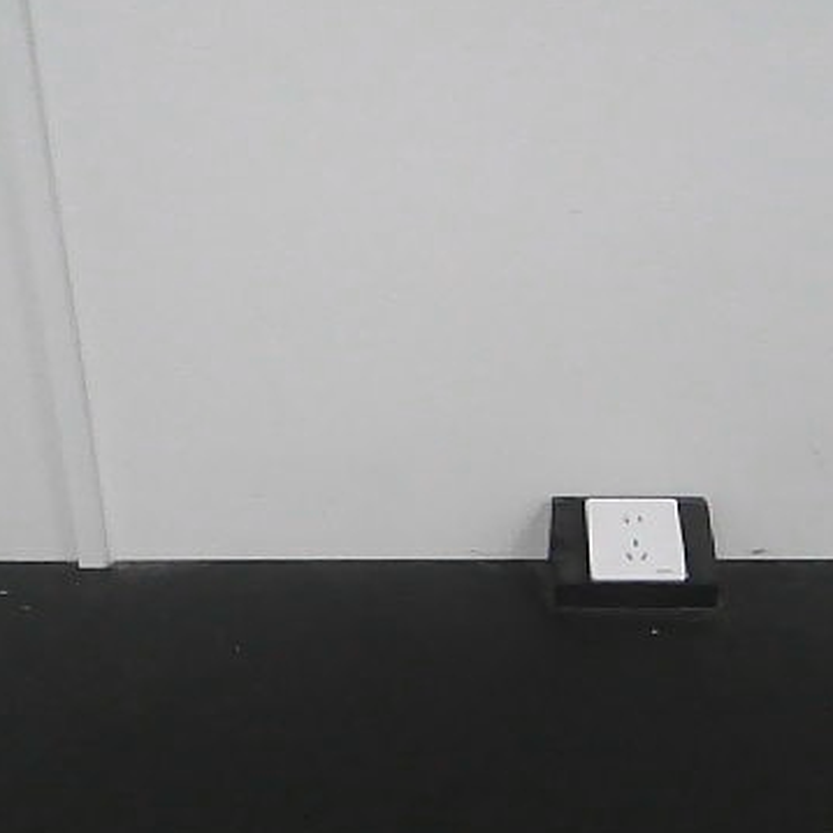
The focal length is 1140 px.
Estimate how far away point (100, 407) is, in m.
1.037
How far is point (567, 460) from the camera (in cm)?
106.7
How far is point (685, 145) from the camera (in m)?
0.947
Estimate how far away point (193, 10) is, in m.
0.901
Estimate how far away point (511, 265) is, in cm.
98.8
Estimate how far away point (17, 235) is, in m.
0.981
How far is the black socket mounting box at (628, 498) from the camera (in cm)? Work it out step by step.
Endpoints: (551, 500), (704, 497)
Real span ≈ 14.3 cm
Span in the image = √((704 - 551)² + (500 - 497)²) = 153 px
Distance from the camera = focal length × real span / span in the image = 1140 × 14.3 / 153 = 106.5 cm
